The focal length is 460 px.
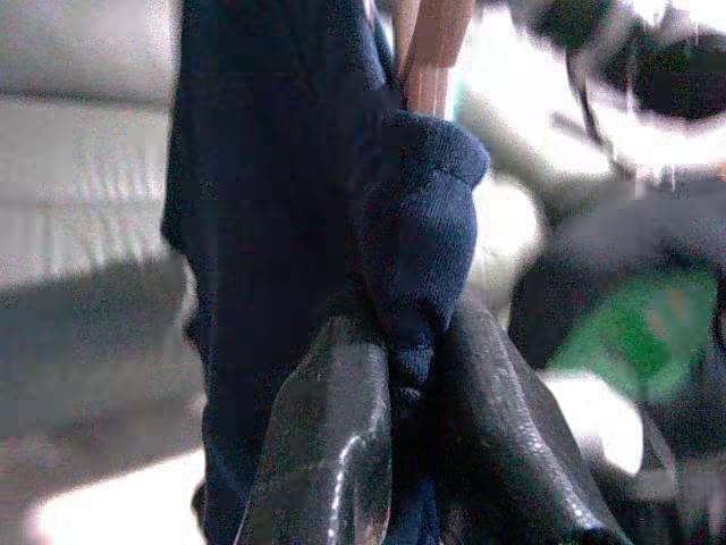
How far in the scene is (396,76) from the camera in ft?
0.249

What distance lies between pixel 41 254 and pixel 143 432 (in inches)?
17.26

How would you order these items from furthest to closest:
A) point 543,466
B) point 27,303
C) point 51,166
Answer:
point 51,166, point 27,303, point 543,466

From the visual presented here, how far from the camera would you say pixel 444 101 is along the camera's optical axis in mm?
72

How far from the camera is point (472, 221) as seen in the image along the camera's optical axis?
6.7cm

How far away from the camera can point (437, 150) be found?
0.065 metres

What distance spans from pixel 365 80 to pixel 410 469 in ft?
0.212

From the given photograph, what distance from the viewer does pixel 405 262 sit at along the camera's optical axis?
0.215 feet

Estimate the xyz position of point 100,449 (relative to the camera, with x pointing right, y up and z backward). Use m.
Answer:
(-0.463, -0.305, -0.804)

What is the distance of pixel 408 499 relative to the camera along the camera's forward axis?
7.1 centimetres

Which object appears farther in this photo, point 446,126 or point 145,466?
point 145,466

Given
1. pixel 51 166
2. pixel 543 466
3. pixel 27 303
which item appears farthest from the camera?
pixel 51 166

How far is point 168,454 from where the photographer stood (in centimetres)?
83.3

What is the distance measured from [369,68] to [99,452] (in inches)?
36.40

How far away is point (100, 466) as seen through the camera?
791mm

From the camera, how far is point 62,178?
24.92 inches

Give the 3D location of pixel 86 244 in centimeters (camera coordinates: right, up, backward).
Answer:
(-34.4, 3.6, -56.7)

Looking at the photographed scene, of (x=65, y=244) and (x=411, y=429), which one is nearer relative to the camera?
(x=411, y=429)

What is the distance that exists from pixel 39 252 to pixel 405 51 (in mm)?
599

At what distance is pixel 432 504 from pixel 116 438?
0.915m

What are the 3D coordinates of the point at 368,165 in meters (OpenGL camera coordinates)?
(0.000, 0.018, -0.075)

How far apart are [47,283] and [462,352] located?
1.926 ft

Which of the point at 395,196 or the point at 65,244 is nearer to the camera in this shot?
the point at 395,196
